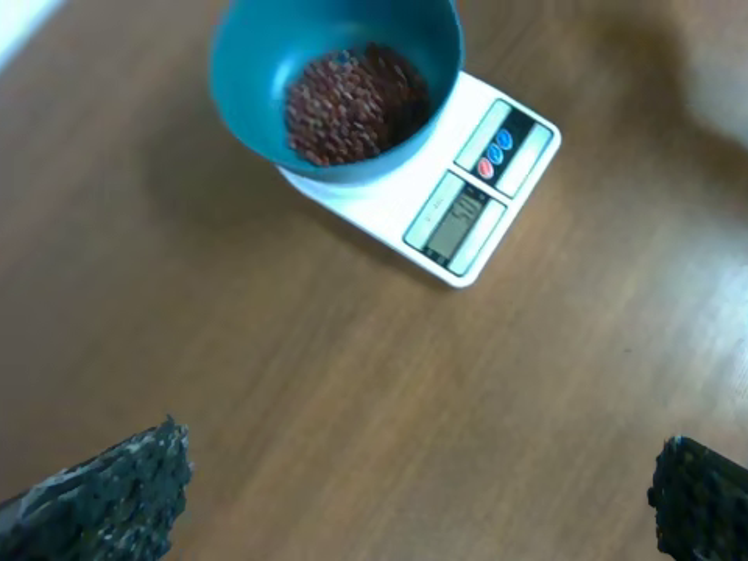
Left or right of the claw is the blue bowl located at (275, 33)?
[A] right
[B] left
B
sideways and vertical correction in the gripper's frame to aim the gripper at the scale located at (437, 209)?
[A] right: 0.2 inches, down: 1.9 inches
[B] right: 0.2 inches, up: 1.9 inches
A
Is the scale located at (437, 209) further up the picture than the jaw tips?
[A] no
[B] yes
B
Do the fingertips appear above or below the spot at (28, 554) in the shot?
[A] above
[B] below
A
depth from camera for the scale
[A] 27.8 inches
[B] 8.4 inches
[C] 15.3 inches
C
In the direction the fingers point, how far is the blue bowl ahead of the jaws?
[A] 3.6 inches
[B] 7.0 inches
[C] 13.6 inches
C
